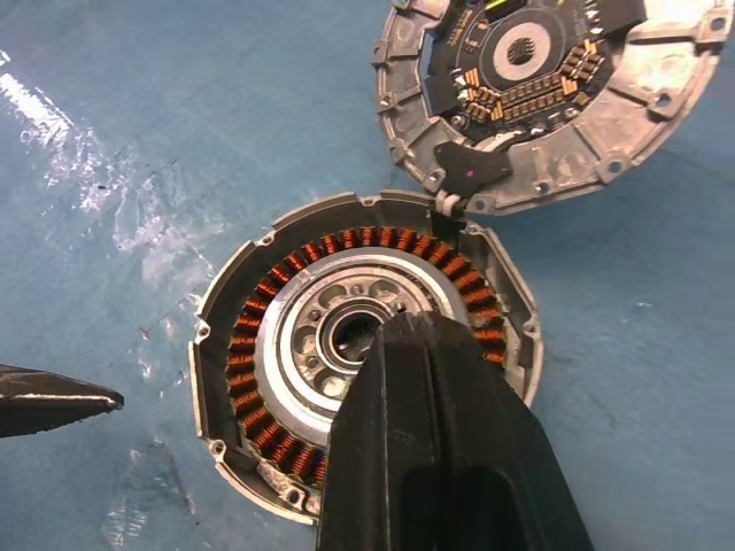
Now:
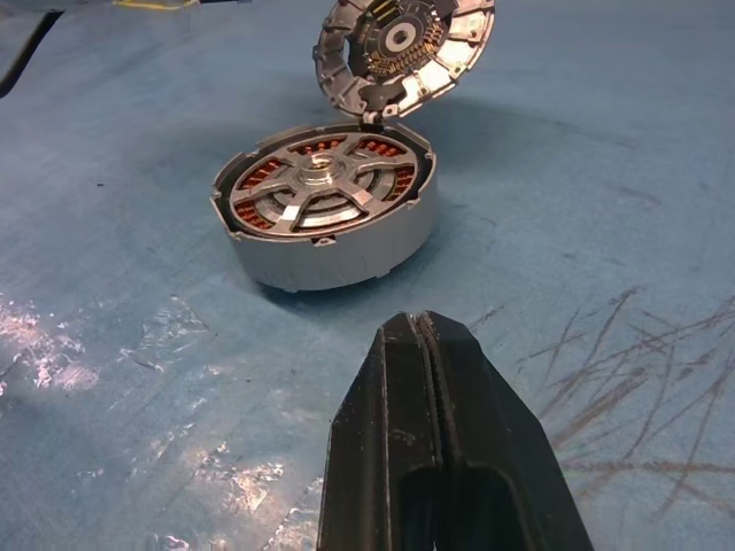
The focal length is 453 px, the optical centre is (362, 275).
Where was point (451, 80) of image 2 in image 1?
[598, 181]
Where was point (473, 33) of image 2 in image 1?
[663, 97]
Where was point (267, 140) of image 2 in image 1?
[287, 217]
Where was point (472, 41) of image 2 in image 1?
[657, 113]
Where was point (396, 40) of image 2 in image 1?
[513, 57]
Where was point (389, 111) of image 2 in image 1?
[480, 206]
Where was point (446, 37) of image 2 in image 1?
[605, 81]
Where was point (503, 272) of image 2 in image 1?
[607, 533]
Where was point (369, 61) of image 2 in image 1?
[460, 85]
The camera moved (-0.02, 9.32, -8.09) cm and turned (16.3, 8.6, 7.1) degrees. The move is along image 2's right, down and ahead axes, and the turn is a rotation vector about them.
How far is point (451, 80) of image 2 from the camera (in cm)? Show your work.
In image 1: (598, 181)
Lens distortion: small
Corrected for the turn = (598, 181) rotated by (-16.3, -8.6, -7.1) degrees = (508, 291)
Disparity in y = 291 - 80 = 211 px
Pixels from centre = 291 - 275 = 16 px
Depth = (focal length * move down - pixels from centre * move ahead) / disparity = (453 * 9.32 - 16 * (-8.09)) / 211 = (4221.96 - (-129.44)) / 211 = 4351.4 / 211 = 20.6 cm
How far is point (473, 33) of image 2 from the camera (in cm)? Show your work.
In image 1: (663, 97)
Lens distortion: small
Corrected for the turn = (663, 97) rotated by (-16.3, -8.6, -7.1) degrees = (543, 216)
Disparity in y = 216 - 33 = 183 px
Pixels from centre = 216 - 275 = -59 px
Depth = (focal length * move down - pixels from centre * move ahead) / disparity = (453 * 9.32 - (-59) * (-8.09)) / 183 = (4221.96 - 477.31) / 183 = 3744.65 / 183 = 20.5 cm
